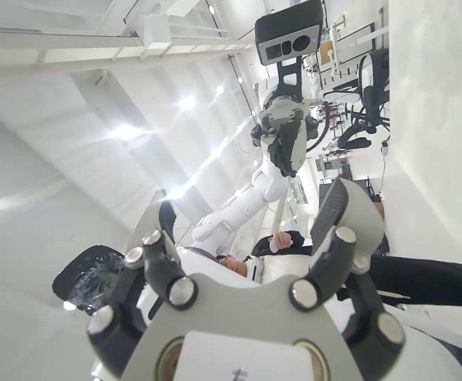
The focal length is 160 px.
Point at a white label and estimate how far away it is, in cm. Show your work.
Position in the image: (209, 356)
Edges: (180, 356), (309, 356)
Apparent size = 309 - 180 = 129 px
Actual size ≈ 3.7 cm
Distance from the camera = focal length · actual size / apparent size = 160 · 3.7 / 129 = 4.6 cm
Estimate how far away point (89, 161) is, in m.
3.77
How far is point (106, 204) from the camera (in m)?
3.94
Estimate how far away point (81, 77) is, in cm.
377.0
